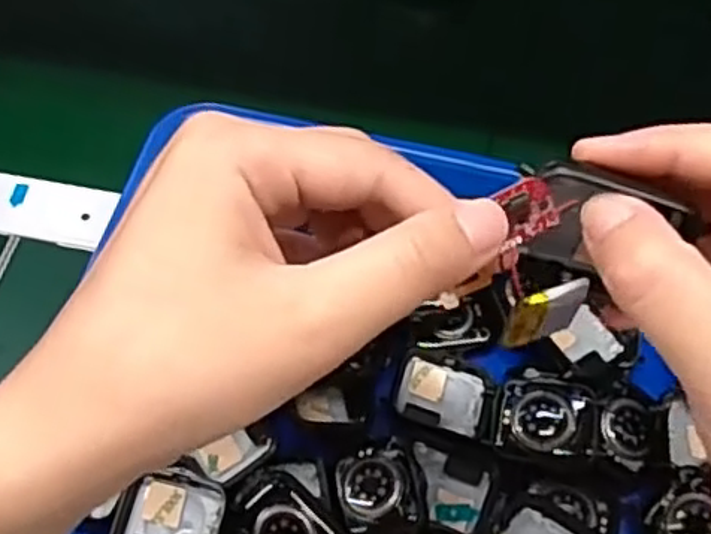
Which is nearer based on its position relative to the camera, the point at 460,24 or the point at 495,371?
the point at 495,371

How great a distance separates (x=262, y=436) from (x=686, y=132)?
0.203m

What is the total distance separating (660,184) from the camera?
21.4 cm

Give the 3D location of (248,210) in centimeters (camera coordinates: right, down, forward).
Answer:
(-2.4, -1.2, 18.4)

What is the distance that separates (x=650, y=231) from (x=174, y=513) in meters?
0.215

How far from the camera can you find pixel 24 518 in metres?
0.182

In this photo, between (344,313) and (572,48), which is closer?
(344,313)

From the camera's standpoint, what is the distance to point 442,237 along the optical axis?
0.191 meters

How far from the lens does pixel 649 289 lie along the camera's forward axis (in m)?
0.190

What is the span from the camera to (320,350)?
0.592 ft

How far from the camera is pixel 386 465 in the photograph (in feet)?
1.119

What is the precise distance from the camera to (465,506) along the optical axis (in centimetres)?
35.0

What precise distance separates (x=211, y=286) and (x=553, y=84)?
3.194 feet

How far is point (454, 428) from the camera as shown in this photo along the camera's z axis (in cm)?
36.8

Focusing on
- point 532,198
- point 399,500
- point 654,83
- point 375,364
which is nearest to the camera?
point 532,198

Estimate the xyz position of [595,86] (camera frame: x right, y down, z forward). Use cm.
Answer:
(28.7, -21.9, 105.1)

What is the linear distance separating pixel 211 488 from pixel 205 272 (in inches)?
6.91

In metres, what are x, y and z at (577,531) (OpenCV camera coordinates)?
(0.083, 0.100, 0.333)

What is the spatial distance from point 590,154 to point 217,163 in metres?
0.092

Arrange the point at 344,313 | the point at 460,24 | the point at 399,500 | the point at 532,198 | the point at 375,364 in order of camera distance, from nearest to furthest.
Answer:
the point at 344,313
the point at 532,198
the point at 399,500
the point at 375,364
the point at 460,24

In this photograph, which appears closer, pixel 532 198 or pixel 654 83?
pixel 532 198

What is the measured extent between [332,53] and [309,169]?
97.2cm

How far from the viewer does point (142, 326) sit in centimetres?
17.3
